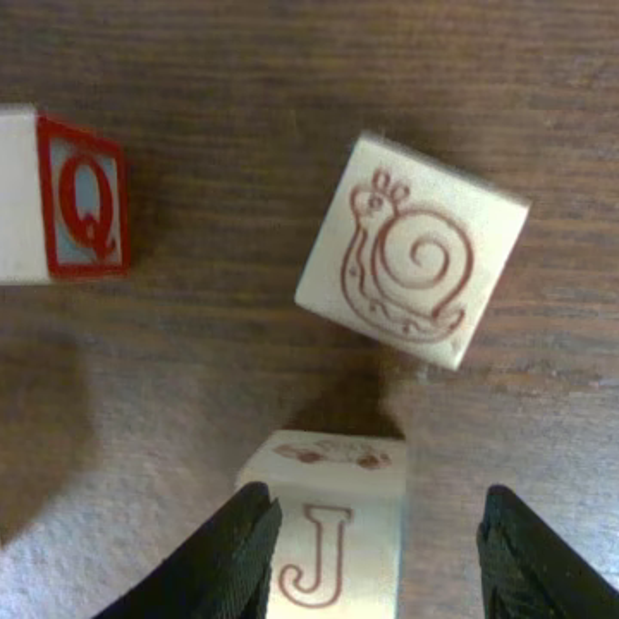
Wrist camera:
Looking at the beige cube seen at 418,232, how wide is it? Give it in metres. 0.030 metres
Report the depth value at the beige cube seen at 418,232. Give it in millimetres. 92 millimetres
